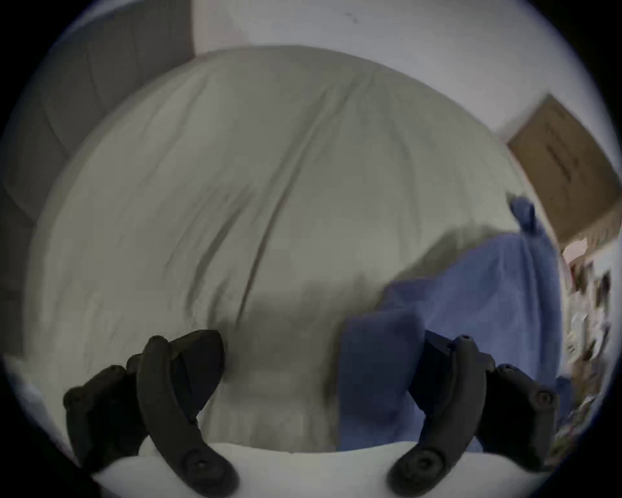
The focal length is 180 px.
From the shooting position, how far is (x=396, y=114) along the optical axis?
6.27 inches

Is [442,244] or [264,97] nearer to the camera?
[442,244]

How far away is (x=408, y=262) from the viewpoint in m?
0.095

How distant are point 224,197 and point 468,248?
0.563 ft

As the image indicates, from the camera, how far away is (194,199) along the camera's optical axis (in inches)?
3.54

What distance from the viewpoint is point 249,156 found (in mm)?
105

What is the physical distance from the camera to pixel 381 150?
0.126 meters

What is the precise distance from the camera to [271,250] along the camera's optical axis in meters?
0.087

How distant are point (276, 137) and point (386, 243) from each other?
0.103 m

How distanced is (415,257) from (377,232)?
2.8 cm

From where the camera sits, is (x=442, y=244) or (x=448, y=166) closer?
(x=442, y=244)

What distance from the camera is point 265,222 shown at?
0.091m

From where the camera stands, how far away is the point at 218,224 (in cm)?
8.7

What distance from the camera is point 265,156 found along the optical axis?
106 mm

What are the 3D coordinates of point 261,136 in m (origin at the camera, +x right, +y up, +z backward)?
(-0.036, 0.081, -0.113)

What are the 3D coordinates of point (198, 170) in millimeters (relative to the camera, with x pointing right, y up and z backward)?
(-72, 51, -97)

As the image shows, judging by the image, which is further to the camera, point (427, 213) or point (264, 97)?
point (264, 97)

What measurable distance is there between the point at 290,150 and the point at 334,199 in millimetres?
47

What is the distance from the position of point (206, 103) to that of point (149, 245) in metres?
0.152

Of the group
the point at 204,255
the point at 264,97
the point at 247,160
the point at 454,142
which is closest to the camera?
the point at 204,255

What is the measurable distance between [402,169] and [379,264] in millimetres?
83

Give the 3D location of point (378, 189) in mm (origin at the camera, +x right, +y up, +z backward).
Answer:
(43, 39, -110)

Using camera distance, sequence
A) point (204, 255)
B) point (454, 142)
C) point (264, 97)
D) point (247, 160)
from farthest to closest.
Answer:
point (454, 142), point (264, 97), point (247, 160), point (204, 255)
